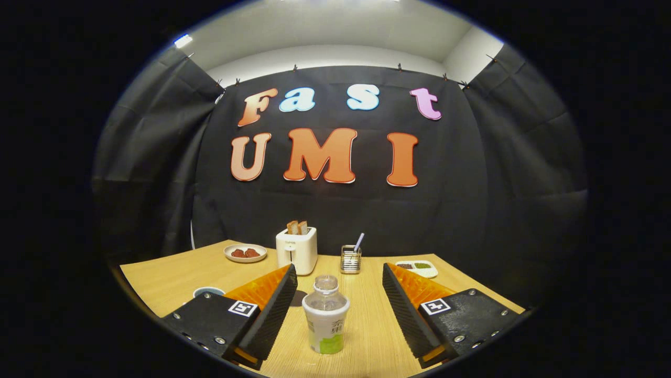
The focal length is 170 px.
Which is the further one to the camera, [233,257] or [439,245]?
[439,245]

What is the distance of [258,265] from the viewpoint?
20.77 inches

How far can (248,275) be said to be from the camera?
1.437 feet

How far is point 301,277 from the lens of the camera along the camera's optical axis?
18.72 inches

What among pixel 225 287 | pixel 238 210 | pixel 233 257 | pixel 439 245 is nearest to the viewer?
pixel 225 287

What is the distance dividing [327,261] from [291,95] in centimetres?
105.3

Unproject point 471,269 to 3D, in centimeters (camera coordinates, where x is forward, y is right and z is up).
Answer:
(66.6, 74.6, -47.7)

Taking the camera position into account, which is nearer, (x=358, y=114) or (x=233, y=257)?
(x=233, y=257)

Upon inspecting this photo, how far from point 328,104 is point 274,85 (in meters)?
0.51

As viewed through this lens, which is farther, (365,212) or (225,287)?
(365,212)

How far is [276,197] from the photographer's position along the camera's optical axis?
799mm

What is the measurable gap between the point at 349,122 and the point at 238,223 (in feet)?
2.83

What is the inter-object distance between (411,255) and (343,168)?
569 mm

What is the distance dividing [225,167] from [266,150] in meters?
0.33

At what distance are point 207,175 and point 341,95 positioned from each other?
3.321 feet

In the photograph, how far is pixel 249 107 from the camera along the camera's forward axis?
893 mm

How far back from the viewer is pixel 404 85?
0.78 metres

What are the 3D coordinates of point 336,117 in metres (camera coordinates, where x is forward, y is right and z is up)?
(0.788, -0.017, 0.456)

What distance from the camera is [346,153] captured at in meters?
0.76

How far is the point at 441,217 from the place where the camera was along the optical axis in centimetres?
71.0

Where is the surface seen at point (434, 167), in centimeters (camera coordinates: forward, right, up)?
(72.5, 45.5, 15.4)

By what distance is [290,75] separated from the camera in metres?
0.89

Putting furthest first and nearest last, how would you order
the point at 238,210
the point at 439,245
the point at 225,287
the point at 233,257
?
the point at 238,210 → the point at 439,245 → the point at 233,257 → the point at 225,287
